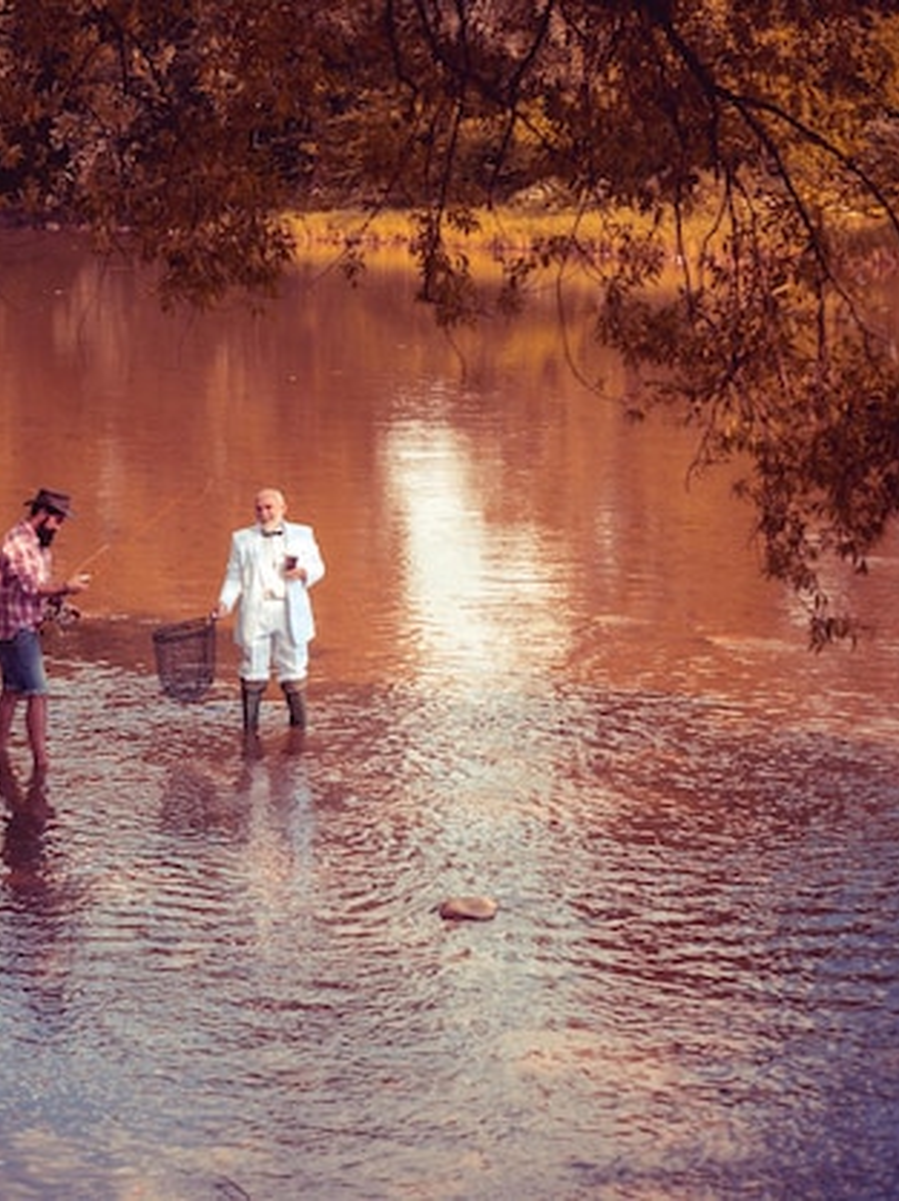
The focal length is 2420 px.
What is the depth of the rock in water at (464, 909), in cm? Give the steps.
Edge pixels: (438, 909), (498, 909)
Real span ≈ 30.7 cm
Apparent span = 498 - 438 = 60 px
Distance = focal length × real span / apparent span = 2420 × 30.7 / 60 = 1238.2 cm
